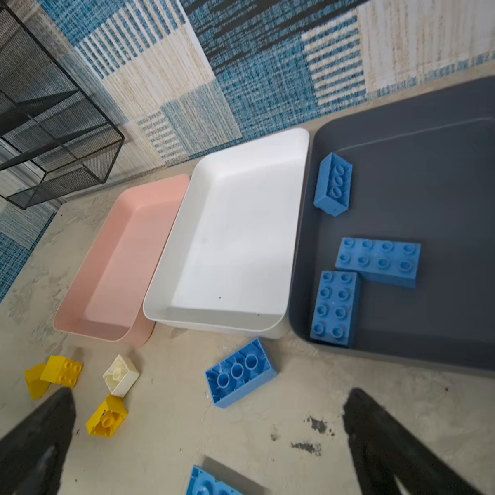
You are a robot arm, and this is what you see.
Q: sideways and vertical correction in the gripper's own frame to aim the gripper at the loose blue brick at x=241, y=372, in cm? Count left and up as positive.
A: (-3.2, -13.9)
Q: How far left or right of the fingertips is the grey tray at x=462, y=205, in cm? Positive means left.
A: -23.6
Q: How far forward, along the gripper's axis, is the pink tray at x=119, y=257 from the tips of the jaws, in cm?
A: 38.3
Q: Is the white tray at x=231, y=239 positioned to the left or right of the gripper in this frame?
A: right
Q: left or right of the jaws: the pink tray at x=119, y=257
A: left
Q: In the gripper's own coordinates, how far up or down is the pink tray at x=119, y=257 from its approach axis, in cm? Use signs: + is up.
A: -16.0
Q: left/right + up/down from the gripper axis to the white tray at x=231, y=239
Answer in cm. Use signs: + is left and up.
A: (-3.2, -8.1)
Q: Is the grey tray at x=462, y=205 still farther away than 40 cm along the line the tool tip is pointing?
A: nope
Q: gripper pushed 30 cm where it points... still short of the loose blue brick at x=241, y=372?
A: nope
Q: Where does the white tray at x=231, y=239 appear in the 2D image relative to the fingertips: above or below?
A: above
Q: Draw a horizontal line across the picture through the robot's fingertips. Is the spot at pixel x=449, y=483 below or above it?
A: below
